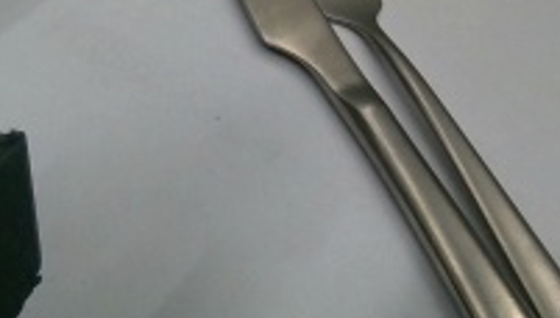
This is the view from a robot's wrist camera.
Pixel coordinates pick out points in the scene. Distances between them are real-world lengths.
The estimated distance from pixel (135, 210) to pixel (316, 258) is 4 cm.
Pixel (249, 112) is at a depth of 16 cm.
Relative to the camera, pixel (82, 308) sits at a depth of 13 cm.
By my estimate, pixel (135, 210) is 14 cm from the camera.
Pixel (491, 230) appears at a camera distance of 14 cm.
